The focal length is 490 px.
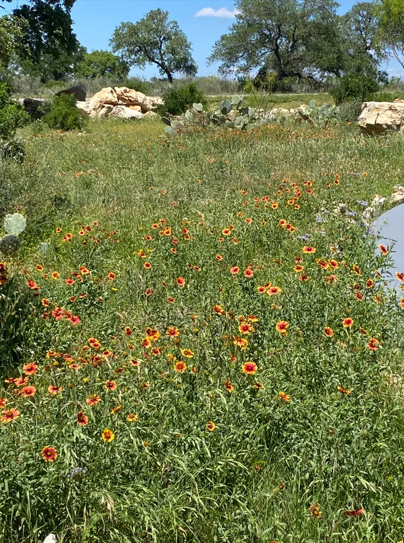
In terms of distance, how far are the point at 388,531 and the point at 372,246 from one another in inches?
105

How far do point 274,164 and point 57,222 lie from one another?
3537 millimetres

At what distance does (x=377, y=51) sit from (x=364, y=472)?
45.9m

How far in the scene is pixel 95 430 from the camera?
2215 mm

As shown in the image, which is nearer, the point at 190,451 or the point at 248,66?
the point at 190,451

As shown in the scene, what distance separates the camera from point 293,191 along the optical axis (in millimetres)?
6016

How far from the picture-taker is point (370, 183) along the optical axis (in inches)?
264

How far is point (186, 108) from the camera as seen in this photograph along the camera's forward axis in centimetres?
1634

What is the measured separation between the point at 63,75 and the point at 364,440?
49.1 m

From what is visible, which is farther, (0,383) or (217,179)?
(217,179)

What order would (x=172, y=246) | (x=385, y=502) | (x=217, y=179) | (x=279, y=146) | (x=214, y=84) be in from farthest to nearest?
(x=214, y=84) > (x=279, y=146) > (x=217, y=179) > (x=172, y=246) > (x=385, y=502)

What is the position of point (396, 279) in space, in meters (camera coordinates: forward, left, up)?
(4.09, -1.61, -0.07)

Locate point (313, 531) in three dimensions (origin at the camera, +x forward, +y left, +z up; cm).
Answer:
(201, -46, -106)

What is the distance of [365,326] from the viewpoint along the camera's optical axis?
3361 millimetres

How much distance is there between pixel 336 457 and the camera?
220cm

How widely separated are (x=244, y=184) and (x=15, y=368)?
14.6ft

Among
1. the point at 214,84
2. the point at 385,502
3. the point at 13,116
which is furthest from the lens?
the point at 214,84

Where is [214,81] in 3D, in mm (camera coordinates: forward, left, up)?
(32750, -838, 12594)

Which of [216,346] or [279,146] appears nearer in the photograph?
[216,346]

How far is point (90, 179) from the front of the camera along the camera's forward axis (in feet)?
24.5

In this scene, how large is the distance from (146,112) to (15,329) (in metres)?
17.3

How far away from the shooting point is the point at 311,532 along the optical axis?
202 centimetres

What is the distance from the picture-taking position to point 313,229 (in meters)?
5.13
